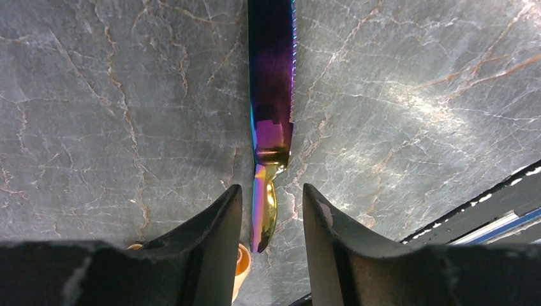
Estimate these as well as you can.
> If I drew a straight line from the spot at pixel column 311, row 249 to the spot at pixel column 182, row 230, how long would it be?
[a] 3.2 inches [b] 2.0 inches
b
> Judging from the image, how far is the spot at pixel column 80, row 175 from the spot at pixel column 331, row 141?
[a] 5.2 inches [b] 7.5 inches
a
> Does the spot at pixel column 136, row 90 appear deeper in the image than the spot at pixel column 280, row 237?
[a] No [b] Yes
a
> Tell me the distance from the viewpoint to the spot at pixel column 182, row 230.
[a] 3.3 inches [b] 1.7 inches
a
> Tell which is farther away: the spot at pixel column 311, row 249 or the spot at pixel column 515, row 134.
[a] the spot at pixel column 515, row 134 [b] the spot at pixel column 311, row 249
a
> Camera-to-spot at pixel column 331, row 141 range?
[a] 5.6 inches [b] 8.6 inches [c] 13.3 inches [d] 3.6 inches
a
